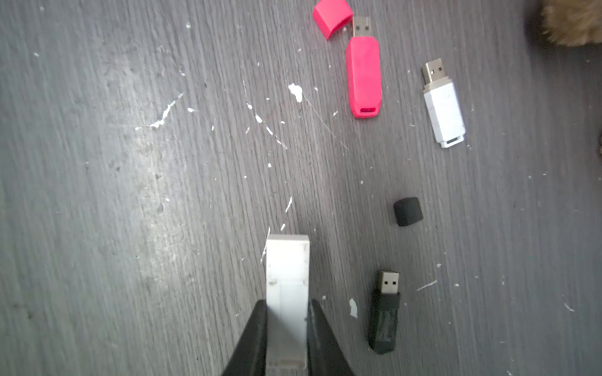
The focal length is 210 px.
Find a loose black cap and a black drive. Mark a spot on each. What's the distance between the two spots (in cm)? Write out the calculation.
Loose black cap: pixel (408, 211), depth ≈ 13.7 cm
Black drive: pixel (385, 312), depth ≈ 13.4 cm
Gap across the image ≈ 6.2 cm
Depth gap = 13.7 - 13.4 = 0.3 cm
Straight-line distance = √(gap across the image² + depth gap²) = √(6.2² + 0.3²) = 6.2 cm
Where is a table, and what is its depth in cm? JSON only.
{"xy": [130, 195], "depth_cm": 11.7}
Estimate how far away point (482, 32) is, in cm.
15.1
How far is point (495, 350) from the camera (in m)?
0.16
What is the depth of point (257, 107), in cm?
12.7
